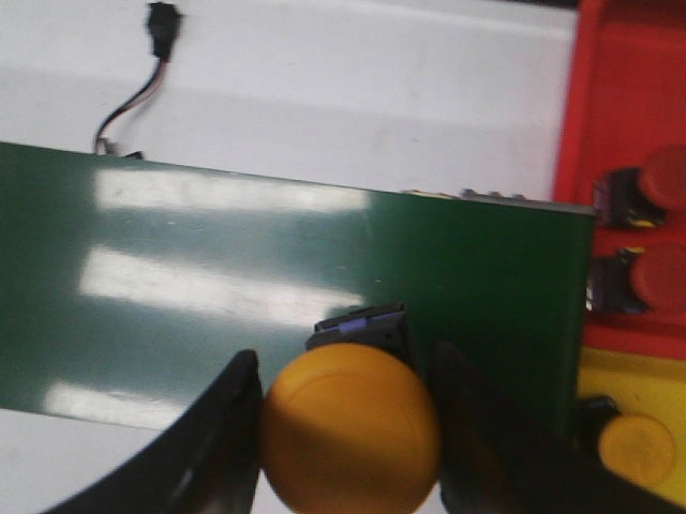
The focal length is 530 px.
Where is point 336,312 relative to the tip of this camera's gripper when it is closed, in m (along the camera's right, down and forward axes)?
(-0.005, 0.005, 0.175)

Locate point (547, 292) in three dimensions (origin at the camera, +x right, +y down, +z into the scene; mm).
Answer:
(113, 26, 288)

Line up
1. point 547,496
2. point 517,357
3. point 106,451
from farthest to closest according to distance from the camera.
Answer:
point 106,451 > point 517,357 > point 547,496

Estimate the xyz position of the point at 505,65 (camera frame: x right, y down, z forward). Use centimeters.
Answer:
(11.9, -12.9, 38.3)

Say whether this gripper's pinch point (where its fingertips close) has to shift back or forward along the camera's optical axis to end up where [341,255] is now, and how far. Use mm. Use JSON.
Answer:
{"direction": "forward", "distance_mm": 179}

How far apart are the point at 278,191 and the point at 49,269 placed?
13.6 centimetres

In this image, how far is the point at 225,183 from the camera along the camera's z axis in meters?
0.303

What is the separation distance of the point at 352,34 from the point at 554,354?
0.860ft

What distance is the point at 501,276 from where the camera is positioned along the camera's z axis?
29.0 centimetres

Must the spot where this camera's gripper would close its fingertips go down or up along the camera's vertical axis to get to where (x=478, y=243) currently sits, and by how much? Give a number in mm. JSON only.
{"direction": "up", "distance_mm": 33}

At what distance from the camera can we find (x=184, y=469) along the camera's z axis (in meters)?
0.070

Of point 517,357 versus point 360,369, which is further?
point 517,357

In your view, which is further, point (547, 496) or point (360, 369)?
point (360, 369)

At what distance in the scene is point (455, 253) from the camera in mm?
293

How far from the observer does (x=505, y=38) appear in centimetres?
38.7

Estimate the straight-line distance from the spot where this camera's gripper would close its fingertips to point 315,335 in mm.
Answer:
17

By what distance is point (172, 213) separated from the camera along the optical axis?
30.2 centimetres

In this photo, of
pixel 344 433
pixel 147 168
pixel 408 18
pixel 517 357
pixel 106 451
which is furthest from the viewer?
pixel 408 18

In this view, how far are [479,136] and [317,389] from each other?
0.316 m

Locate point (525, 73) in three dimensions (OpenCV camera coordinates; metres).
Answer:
(0.134, -0.123, 0.382)

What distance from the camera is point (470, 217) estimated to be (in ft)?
0.968

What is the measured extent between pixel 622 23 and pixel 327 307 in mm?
294

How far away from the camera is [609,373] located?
34.6 cm

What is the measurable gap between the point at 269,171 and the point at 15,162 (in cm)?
15.4

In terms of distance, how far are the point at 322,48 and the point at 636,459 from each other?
1.068 feet

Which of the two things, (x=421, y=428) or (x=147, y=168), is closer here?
(x=421, y=428)

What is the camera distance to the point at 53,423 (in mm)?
358
